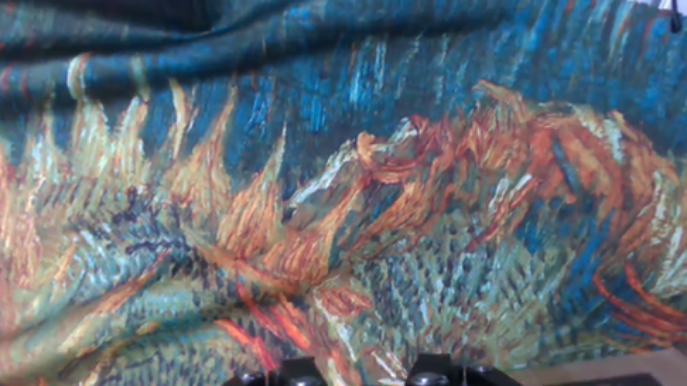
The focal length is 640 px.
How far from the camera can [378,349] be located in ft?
1.39

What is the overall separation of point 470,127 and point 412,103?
1.65 inches

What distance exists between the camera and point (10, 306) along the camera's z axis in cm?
43.7

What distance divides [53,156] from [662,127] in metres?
0.41

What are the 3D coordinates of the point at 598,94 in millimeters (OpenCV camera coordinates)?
(168, -66, 396)

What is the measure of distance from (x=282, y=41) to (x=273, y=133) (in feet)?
0.21

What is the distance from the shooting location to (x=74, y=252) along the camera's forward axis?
43.1 centimetres

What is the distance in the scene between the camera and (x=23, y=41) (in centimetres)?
41.6

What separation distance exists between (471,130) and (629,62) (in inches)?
4.38

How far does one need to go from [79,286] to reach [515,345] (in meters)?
0.30

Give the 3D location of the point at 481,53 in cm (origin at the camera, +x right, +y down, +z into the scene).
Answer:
(9.0, -9.4, 39.8)

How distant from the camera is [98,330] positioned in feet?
1.35

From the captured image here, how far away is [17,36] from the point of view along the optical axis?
1.370ft

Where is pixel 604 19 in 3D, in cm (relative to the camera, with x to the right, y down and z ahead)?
(16.7, -11.2, 38.3)

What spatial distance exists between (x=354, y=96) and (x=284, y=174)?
7.0 cm

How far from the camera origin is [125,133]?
42.0 cm

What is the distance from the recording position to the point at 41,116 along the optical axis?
0.42m

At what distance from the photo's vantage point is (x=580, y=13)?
1.253ft
